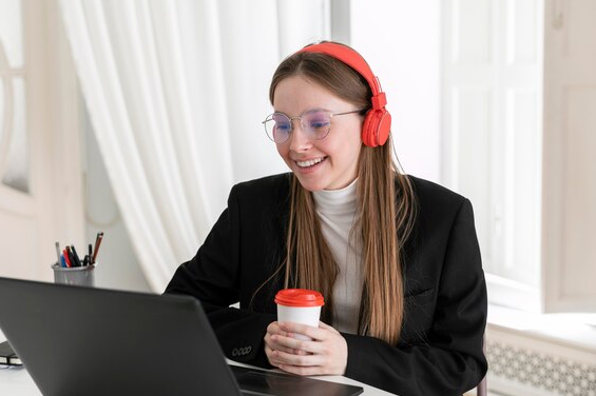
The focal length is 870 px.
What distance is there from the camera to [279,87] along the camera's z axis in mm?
1754

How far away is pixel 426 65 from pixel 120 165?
1219 mm

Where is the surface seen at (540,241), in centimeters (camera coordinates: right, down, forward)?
(79, 14, 287)

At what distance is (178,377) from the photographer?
1.13m

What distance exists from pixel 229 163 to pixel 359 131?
152 cm

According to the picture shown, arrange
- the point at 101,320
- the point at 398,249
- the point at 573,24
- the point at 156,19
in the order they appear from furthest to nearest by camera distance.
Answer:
the point at 156,19, the point at 573,24, the point at 398,249, the point at 101,320

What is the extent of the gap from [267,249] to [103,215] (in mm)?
1708

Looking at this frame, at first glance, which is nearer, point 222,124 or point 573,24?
point 573,24

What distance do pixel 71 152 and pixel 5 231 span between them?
38cm

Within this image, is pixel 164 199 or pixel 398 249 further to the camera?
pixel 164 199

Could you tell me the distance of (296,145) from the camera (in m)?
1.69

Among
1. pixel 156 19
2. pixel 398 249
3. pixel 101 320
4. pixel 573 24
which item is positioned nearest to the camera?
pixel 101 320

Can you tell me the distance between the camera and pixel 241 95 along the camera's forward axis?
3251 mm

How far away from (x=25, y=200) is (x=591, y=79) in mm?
2041

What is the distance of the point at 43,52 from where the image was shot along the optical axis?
3.27 metres

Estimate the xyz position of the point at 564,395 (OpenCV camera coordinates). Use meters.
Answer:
(0.89, 0.66, 2.91)

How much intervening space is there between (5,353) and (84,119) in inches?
75.8

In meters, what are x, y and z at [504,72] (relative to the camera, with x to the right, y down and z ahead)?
(0.75, -0.46, 3.17)

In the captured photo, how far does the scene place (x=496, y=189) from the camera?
3236mm

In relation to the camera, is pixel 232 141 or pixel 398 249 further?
pixel 232 141

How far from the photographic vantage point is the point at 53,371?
127 cm

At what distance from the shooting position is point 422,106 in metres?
3.36

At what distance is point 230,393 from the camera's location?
1105 mm
